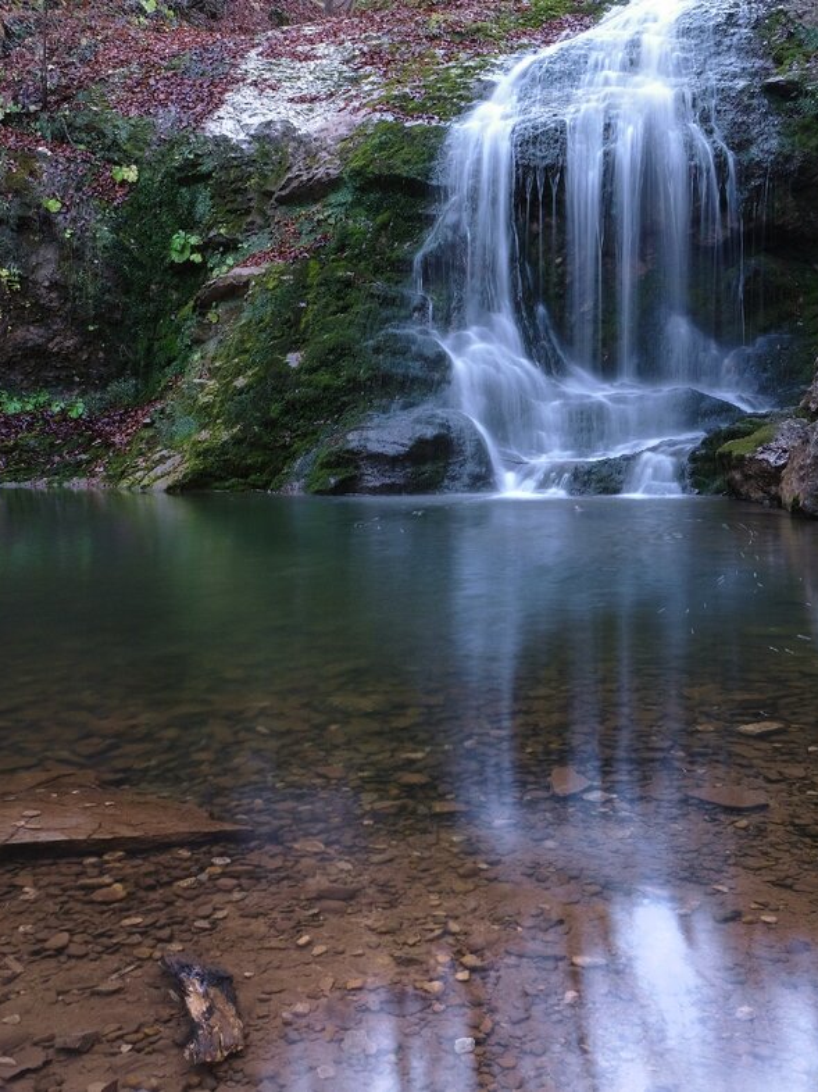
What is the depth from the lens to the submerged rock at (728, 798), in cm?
227.9
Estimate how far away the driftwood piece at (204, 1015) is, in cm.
152.8
